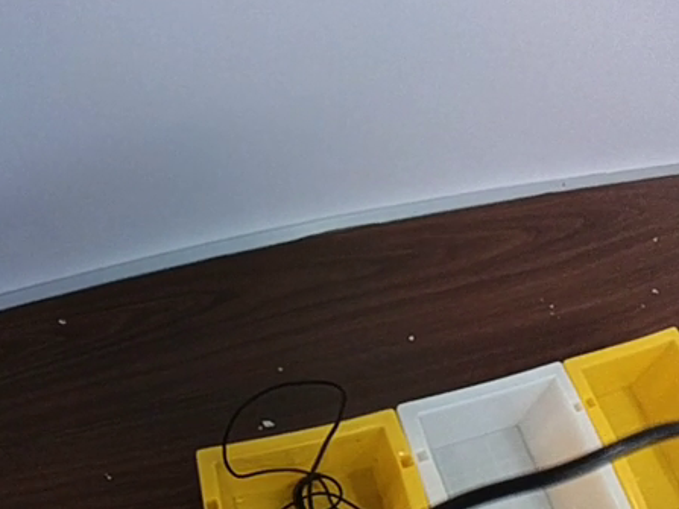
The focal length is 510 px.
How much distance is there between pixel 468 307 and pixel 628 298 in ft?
0.59

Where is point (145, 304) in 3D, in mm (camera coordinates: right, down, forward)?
(-173, 43, 431)

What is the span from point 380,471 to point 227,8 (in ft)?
1.12

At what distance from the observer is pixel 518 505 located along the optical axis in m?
0.32

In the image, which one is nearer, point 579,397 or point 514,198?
point 579,397

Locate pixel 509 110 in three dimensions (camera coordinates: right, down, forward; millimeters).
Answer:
(175, -152, 498)

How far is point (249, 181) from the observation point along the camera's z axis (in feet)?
1.53

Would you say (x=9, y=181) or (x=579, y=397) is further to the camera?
(x=9, y=181)

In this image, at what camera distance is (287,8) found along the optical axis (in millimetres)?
357

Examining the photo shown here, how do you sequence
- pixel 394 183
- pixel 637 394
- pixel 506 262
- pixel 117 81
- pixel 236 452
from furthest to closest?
1. pixel 394 183
2. pixel 506 262
3. pixel 637 394
4. pixel 117 81
5. pixel 236 452

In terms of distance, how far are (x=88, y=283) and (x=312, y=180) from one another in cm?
23.6

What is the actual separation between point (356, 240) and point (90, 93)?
276 millimetres

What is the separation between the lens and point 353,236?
1.637ft

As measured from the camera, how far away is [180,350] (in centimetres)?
40.1

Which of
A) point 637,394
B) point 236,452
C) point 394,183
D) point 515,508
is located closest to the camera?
point 236,452

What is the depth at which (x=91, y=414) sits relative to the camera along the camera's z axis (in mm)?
356

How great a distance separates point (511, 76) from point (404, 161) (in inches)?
5.45

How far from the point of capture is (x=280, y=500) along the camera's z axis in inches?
12.57

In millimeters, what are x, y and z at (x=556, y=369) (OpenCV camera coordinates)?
(145, 74, 314)

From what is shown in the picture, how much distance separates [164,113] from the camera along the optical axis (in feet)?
1.26

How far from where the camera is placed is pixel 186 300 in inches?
17.19

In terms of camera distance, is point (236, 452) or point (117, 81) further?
point (117, 81)

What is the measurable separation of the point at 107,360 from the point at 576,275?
0.45 meters
